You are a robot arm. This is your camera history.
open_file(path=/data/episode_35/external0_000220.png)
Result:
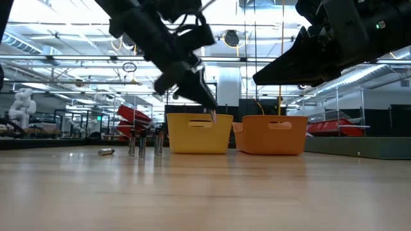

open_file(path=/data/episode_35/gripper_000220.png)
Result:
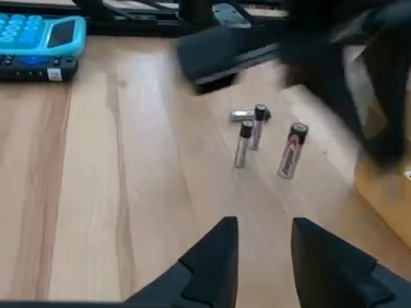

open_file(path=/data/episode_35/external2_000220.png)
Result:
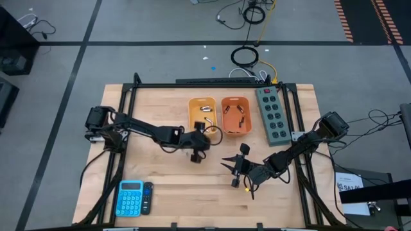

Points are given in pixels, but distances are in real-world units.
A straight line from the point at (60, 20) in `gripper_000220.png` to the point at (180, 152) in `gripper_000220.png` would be 28.9cm long.
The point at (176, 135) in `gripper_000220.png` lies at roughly 33.8cm from the camera.
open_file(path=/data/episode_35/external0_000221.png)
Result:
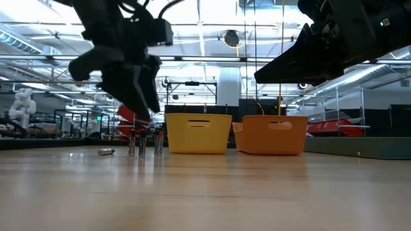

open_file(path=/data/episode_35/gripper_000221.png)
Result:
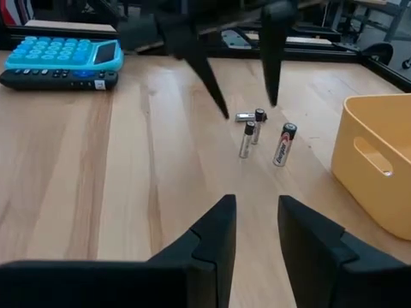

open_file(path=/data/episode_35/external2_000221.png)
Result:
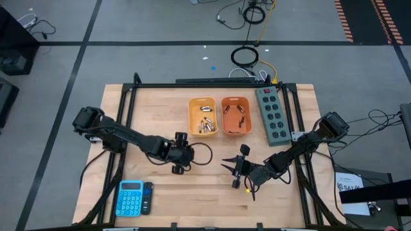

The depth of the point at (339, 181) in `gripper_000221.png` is 28.7cm.
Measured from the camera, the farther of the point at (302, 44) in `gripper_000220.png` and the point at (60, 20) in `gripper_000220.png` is the point at (60, 20) in `gripper_000220.png`.
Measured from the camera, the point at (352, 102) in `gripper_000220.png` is 17.4cm away.
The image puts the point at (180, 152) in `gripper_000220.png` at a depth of 31.8cm.
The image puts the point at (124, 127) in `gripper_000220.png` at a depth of 34.1cm.
